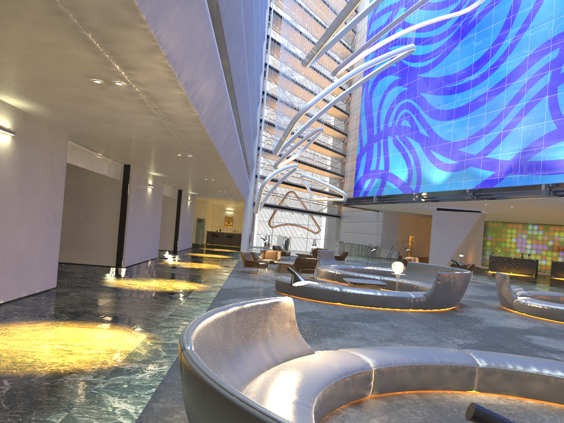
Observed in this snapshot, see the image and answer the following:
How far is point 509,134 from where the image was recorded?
26340mm

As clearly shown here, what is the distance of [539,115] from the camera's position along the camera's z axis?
24589 millimetres

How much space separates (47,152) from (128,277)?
4.96 meters

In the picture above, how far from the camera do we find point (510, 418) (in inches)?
192

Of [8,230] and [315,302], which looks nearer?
[8,230]

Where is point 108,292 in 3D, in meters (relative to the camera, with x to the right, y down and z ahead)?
(-3.87, 1.43, 10.87)

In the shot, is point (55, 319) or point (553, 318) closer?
point (55, 319)

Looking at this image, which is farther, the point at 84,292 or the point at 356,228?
the point at 356,228

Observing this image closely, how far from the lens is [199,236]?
38.9 metres

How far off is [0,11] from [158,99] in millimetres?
2851

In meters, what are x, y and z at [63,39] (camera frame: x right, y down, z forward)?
(-2.23, -1.92, 4.97)

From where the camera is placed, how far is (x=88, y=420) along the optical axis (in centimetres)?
405

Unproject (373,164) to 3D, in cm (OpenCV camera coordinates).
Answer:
(747, -519, 3975)

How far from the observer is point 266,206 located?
46774 millimetres

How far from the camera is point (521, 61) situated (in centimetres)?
2594

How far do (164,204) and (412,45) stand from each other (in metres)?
16.3

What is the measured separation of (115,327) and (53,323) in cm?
94

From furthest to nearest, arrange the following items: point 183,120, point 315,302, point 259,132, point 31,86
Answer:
point 259,132 > point 315,302 > point 183,120 > point 31,86

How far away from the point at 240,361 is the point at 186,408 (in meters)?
1.55

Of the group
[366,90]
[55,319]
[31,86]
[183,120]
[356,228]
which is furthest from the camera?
[356,228]

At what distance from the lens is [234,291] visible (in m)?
12.6

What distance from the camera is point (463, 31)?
30574mm

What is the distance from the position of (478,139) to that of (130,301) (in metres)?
24.6
